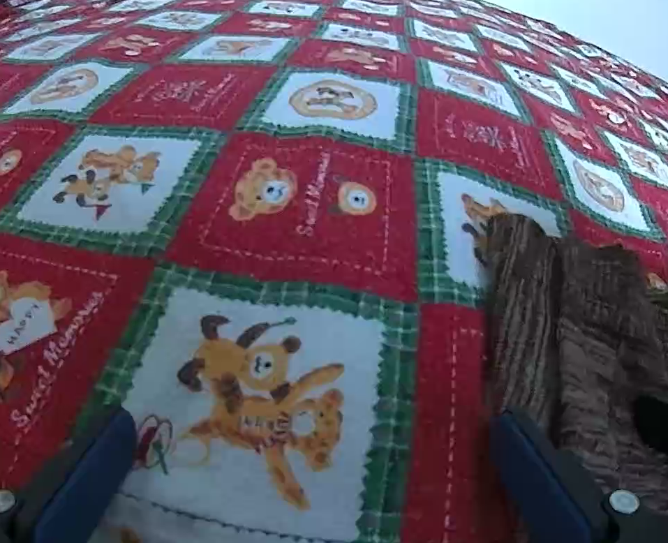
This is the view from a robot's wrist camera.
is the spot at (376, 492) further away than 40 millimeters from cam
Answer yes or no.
yes

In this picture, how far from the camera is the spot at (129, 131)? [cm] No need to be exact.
21 centimeters

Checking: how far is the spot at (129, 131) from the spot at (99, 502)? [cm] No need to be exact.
19 centimeters

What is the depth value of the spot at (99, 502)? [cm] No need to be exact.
8 centimeters

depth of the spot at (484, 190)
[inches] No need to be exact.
8 inches

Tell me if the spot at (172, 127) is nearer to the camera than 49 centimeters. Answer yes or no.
yes

